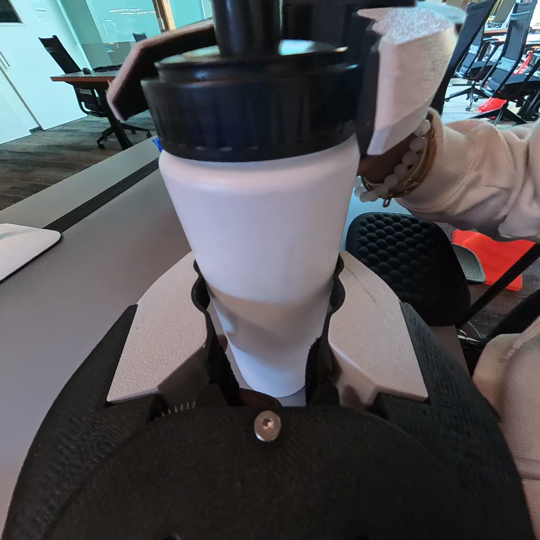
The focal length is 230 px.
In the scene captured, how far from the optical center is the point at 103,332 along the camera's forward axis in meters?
0.240

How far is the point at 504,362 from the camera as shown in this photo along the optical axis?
0.209 meters

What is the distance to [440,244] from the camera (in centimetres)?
28.3

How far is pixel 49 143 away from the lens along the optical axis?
312.9cm

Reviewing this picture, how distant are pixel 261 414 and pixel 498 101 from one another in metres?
4.429

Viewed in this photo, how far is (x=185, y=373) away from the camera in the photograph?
0.214 ft

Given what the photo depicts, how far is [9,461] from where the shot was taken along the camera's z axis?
167 millimetres

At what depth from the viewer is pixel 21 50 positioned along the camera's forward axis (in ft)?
10.715

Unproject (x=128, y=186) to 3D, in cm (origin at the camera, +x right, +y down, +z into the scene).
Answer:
(-30.5, -18.1, 49.0)

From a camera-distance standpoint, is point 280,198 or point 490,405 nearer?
point 280,198

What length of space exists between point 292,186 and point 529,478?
0.781 feet

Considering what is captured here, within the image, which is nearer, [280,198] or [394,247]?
[280,198]

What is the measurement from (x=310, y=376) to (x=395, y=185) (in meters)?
0.178

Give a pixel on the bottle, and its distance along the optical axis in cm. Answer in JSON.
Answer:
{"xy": [260, 233], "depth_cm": 7.1}

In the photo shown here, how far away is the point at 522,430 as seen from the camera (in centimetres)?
16.2

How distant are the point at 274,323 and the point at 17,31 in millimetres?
5807

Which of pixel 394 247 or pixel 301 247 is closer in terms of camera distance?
pixel 301 247

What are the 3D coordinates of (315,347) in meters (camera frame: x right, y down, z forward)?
(0.023, 0.039, 0.112)
